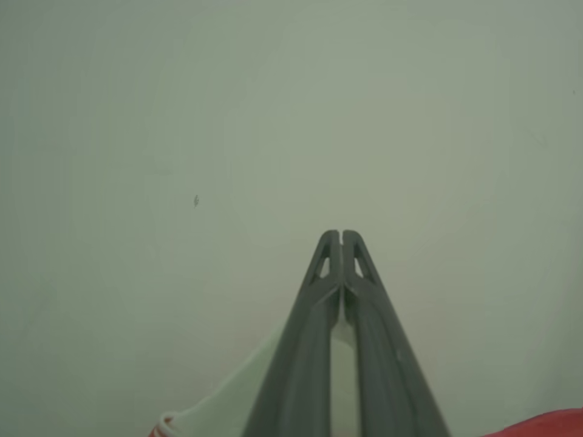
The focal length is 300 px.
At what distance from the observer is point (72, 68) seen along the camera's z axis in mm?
249

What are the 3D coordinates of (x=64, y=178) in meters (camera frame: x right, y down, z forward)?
(-0.183, -0.033, 0.255)

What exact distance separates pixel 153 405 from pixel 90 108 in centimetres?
28.1

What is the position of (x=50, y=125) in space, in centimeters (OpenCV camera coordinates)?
(-18.9, -7.3, 24.8)

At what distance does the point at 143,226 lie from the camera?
0.277 m

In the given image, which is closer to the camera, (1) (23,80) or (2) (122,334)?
(1) (23,80)

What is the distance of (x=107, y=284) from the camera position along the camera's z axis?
0.896ft

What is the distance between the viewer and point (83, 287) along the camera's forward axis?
0.267m

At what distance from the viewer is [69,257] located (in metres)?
0.261

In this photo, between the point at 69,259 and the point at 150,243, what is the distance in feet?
0.205

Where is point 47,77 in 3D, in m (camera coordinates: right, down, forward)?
(-0.188, -0.109, 0.243)

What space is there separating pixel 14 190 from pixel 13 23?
4.90 inches

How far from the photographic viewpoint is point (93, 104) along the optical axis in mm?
256

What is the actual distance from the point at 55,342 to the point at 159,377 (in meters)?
0.095

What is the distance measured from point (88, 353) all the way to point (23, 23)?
27.2 cm

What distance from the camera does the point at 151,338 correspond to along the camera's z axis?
0.291 m

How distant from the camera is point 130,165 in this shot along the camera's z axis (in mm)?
269

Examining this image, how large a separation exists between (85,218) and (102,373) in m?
0.145

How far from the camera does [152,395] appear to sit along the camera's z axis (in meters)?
0.296
